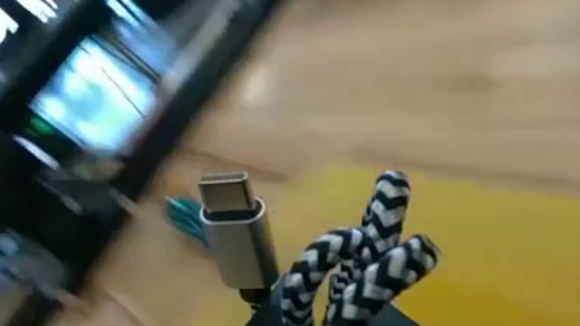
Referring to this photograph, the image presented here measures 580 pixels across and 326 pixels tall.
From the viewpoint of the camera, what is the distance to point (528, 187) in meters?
0.233

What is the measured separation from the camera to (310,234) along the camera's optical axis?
0.307 meters

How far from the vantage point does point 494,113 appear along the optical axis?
0.277 meters

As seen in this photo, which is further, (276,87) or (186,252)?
(276,87)

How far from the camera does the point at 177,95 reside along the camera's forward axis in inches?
23.88

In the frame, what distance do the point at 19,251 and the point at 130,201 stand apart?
0.387ft

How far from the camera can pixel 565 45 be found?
0.276 m

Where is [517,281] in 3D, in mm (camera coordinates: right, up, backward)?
(93, -49, -205)

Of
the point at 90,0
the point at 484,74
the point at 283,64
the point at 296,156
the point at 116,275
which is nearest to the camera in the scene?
the point at 484,74

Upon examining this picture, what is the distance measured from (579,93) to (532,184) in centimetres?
5.5

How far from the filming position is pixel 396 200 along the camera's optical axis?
0.076 meters

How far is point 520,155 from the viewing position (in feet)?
0.813

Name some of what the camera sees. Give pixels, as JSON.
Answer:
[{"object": "cable", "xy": [345, 288]}]

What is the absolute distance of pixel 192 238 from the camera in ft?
1.299

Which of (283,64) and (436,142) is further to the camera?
(283,64)

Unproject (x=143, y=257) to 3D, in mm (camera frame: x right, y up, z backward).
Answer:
(-130, -83, -433)

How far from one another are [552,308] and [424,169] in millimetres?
109

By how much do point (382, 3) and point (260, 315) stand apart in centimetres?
40.1
